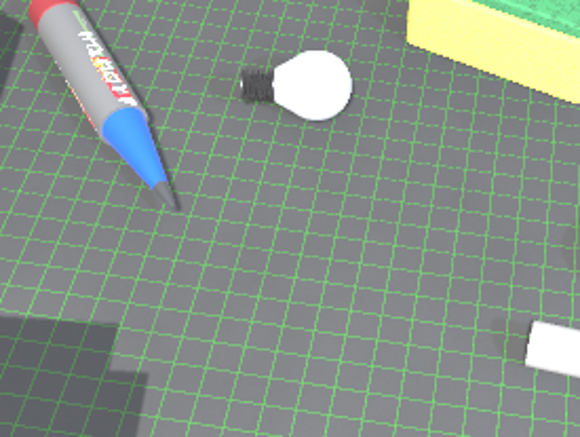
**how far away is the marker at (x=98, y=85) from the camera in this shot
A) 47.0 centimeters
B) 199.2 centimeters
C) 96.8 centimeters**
A)

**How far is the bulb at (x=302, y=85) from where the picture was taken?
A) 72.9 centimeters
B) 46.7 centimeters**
B)

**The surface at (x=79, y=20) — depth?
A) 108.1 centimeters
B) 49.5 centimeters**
B)

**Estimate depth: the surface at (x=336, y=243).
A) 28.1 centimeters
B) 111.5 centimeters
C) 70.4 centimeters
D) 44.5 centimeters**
D)

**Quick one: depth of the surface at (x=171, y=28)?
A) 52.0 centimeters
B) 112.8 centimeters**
A)

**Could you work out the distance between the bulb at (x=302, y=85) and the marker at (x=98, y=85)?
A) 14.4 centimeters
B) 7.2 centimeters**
B)

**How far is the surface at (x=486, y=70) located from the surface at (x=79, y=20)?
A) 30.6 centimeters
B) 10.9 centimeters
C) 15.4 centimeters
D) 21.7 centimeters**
C)

